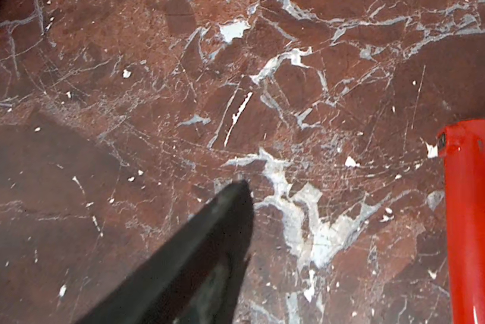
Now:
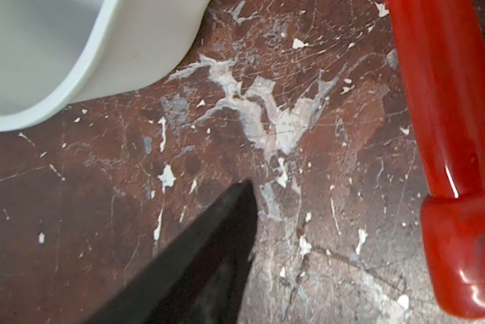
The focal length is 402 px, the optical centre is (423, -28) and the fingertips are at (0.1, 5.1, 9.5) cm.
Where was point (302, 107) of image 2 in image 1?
[342, 224]
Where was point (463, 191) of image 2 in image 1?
out of view
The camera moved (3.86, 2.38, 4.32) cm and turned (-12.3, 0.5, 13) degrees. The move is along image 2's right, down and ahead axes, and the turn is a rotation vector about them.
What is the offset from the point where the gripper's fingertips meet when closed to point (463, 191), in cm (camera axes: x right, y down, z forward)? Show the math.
In image 1: out of view, so can't triangulate
Estimated depth ≈ 14.5 cm
Right of the camera ≈ 1.5 cm
Down from the camera ≈ 7.4 cm
From the fingertips = (right, down, depth) - fingertips = (1.5, 7.4, 14.5) - (0.1, 5.1, 9.5) = (1.4, 2.3, 5.0) cm
Would the fingertips close on that exact spot? no
